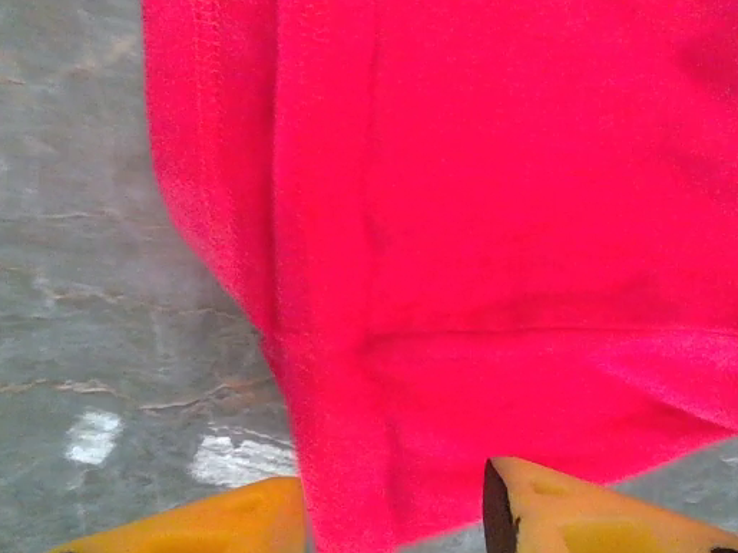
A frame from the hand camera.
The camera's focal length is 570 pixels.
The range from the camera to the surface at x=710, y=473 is 19.5 cm.
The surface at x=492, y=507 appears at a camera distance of 8.6 cm.
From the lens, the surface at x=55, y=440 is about 16.2 cm away.
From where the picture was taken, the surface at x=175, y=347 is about 16.2 cm away.
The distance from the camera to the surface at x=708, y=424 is 18.0 cm.
